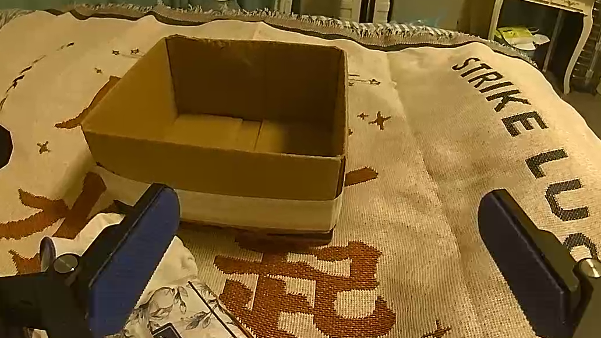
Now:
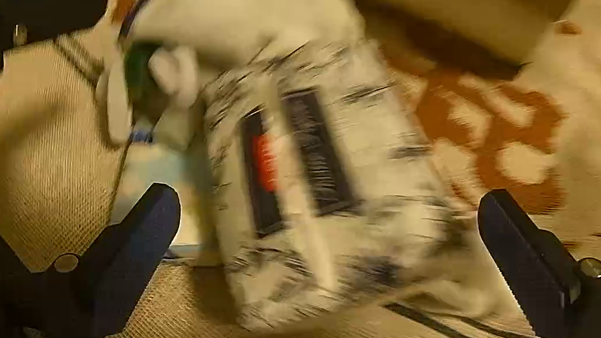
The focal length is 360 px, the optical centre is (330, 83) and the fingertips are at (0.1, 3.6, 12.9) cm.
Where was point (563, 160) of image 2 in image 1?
[386, 289]
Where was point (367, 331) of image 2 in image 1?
out of view
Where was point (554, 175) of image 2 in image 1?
[381, 303]
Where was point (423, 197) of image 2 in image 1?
out of view
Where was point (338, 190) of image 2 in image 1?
out of view
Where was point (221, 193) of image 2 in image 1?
out of view
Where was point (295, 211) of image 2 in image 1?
out of view
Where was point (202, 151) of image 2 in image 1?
out of view
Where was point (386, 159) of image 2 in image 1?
out of view
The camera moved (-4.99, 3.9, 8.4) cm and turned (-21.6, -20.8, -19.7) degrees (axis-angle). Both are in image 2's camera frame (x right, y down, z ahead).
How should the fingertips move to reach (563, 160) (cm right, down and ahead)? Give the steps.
In image 1: (386, 289)
Lens distortion: too large to triangulate
Depth ≈ 19.4 cm
Right of the camera ≈ 15.2 cm
Down from the camera ≈ 5.0 cm
Offset = (right, down, depth) − fingertips = (15.2, 5.0, 19.4) − (0.1, 3.6, 12.9) = (15.1, 1.4, 6.5) cm
Would closing now pinch that exact spot? no
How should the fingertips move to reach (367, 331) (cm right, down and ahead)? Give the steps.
In image 1: out of view, so can't triangulate
Depth ≈ 12.9 cm
Right of the camera ≈ 1.6 cm
Down from the camera ≈ 10.8 cm
Offset = (right, down, depth) − fingertips = (1.6, 10.8, 12.9) − (0.1, 3.6, 12.9) = (1.5, 7.2, 0.0) cm
Would closing now pinch that exact spot? no
